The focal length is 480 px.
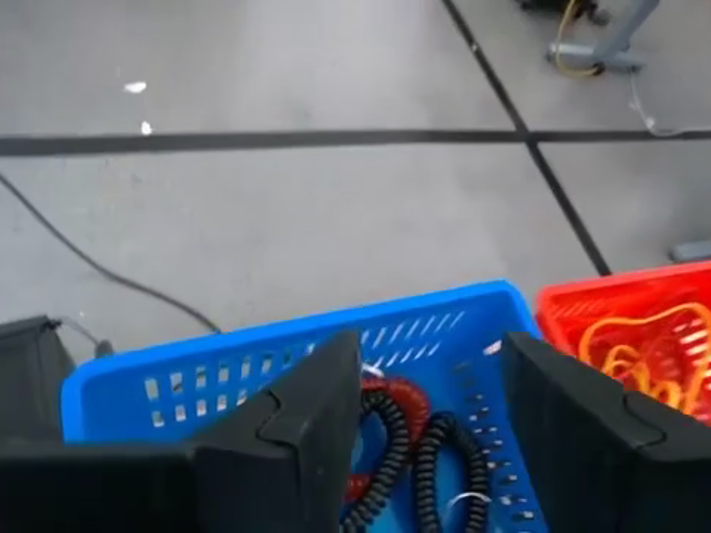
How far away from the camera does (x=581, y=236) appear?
1781mm

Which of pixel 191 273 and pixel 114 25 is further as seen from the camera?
pixel 114 25

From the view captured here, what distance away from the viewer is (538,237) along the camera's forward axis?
1711 mm

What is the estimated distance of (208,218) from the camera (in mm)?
1380

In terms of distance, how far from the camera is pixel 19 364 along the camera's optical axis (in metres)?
0.62

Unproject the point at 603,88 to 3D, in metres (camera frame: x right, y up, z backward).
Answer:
(1.293, 0.931, -2.403)

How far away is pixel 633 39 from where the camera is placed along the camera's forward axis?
2790 mm

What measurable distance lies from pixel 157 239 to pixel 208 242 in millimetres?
126

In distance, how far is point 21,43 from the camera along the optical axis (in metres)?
1.51

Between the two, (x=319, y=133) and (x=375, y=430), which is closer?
(x=375, y=430)

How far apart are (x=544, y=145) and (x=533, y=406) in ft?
7.02

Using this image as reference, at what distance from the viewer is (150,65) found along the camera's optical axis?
5.313 feet

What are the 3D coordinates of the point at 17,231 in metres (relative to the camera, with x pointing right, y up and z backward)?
(-0.815, 0.084, -1.213)

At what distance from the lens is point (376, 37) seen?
206.1 cm

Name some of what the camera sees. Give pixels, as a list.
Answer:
- blue basket [179,388]

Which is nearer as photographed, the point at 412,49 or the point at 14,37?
the point at 14,37

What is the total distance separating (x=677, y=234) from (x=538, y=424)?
7.631 ft

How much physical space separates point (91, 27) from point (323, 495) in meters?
1.96
